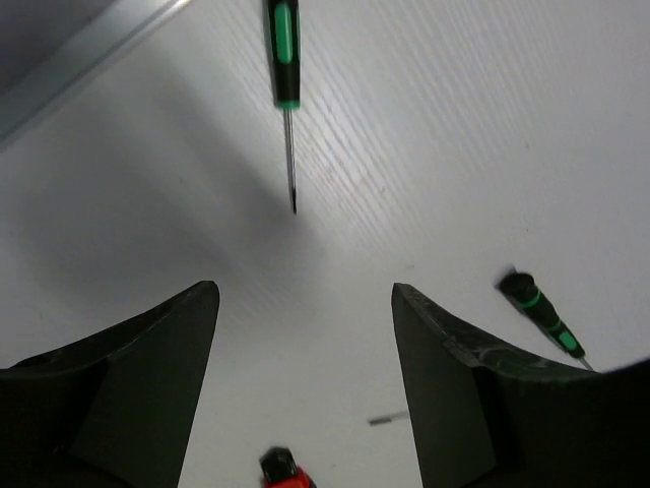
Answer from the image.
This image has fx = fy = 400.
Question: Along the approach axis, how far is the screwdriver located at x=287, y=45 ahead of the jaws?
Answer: 87 mm

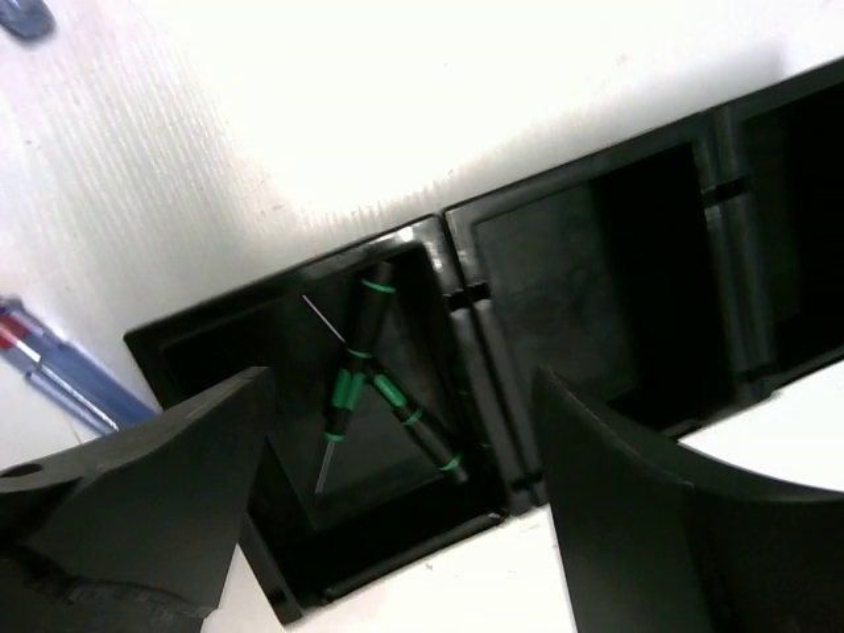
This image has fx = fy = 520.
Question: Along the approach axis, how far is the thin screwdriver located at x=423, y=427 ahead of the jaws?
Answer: 54 mm

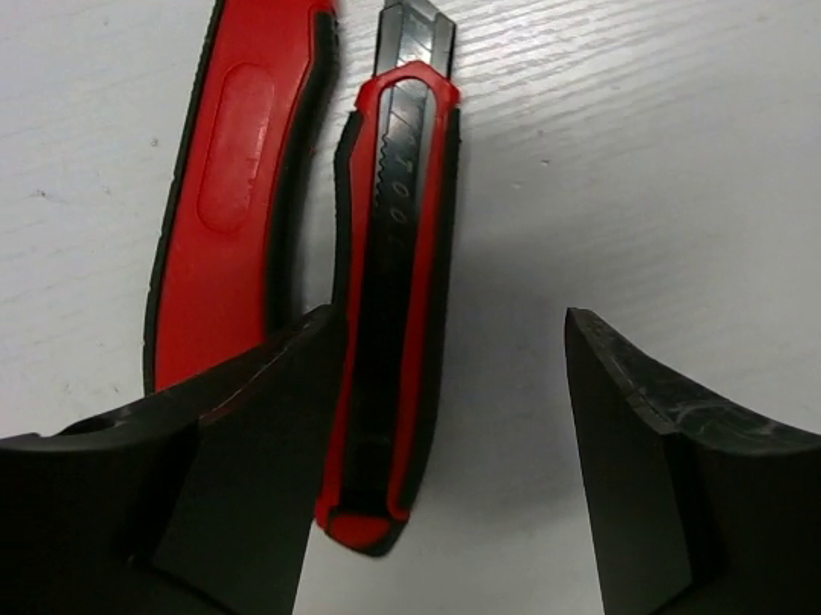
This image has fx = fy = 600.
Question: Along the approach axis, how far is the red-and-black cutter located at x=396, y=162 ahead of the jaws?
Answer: 35 mm

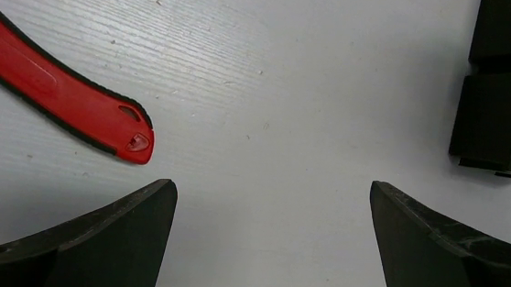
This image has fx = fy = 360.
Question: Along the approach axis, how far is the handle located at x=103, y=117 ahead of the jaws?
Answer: 79 mm

